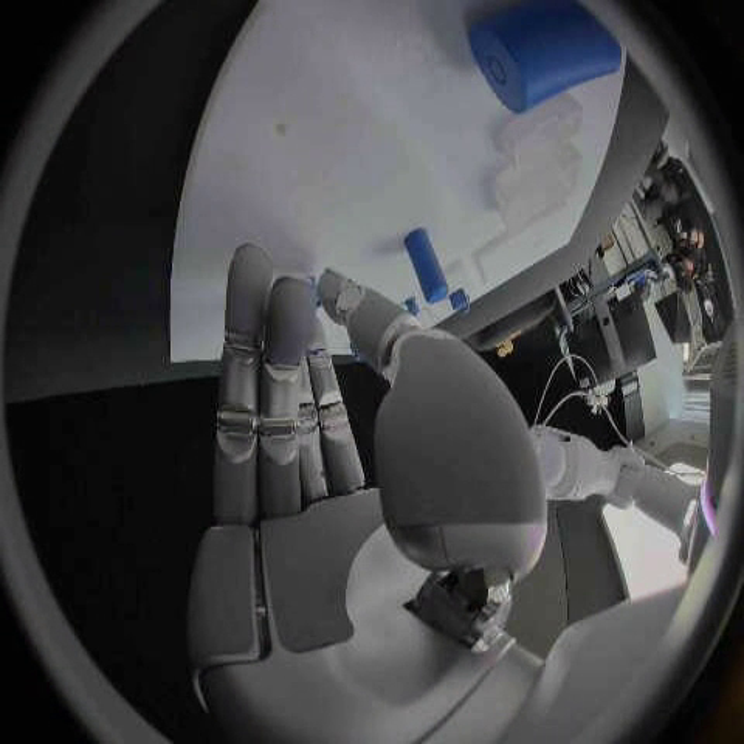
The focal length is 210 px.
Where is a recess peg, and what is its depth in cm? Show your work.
Pixel: (423, 262)
Edge pixels: (413, 230), (440, 301)
Size in the image = √((440 - 413)² + (301 - 230)²) = 76 px
True size ≈ 4.1 cm
Depth = focal length × true size / size in the image = 210 × 4.1 / 76 = 11.3 cm
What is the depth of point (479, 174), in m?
0.10
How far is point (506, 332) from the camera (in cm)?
126.4
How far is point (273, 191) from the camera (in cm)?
7.0
